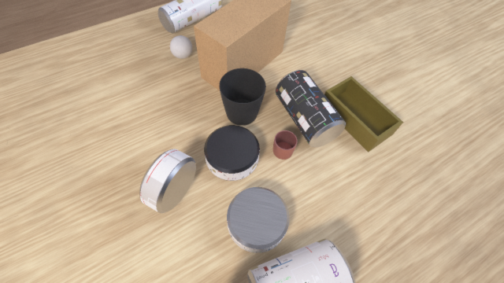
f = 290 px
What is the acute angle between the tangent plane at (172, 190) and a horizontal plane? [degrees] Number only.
90
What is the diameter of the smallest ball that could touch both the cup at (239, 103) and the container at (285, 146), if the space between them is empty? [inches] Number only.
2.0
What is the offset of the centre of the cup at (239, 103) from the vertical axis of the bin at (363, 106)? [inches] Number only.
8.0
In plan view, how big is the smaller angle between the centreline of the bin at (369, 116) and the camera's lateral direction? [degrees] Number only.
55
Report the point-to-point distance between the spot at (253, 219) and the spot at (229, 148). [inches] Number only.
4.4
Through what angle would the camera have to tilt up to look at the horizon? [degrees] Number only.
59
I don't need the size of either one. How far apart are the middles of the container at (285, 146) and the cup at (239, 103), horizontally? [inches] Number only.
4.0
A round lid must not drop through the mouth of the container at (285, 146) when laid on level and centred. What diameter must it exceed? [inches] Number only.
1.3
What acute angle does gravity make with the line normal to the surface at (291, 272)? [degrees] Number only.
23
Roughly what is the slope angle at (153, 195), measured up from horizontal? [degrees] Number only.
51
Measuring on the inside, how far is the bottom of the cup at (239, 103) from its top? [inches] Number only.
2.7
